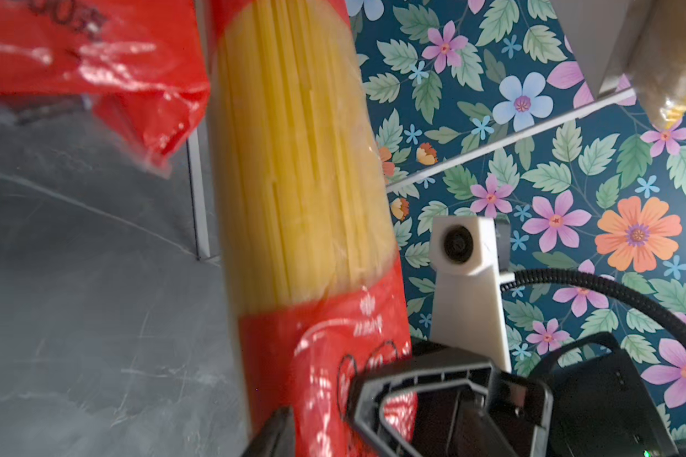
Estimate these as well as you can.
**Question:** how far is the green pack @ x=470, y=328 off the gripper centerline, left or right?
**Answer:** I can't find the green pack in this picture.

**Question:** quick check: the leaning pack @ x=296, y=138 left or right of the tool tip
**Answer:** Left.

